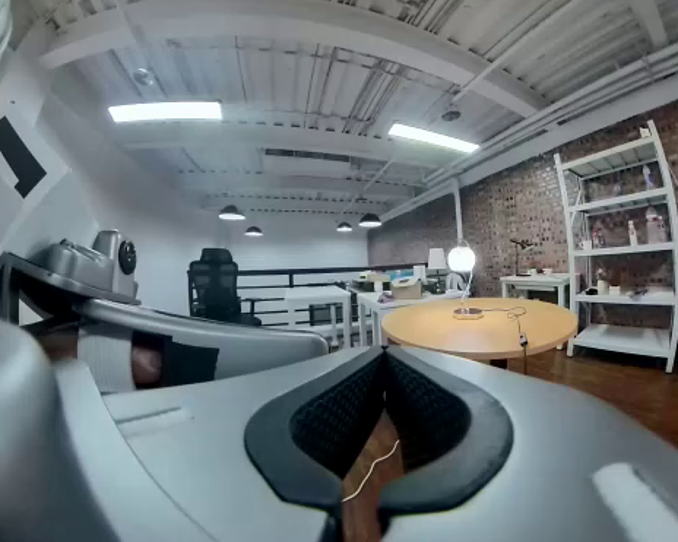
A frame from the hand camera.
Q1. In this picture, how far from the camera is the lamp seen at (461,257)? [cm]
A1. 91.7 cm

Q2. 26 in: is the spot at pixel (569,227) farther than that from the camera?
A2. yep

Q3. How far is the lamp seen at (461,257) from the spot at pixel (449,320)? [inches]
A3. 12.6 in

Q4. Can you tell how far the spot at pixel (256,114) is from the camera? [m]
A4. 2.463 m

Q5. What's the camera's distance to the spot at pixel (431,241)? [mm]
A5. 4586 mm

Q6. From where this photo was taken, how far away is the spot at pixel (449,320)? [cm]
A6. 99.7 cm

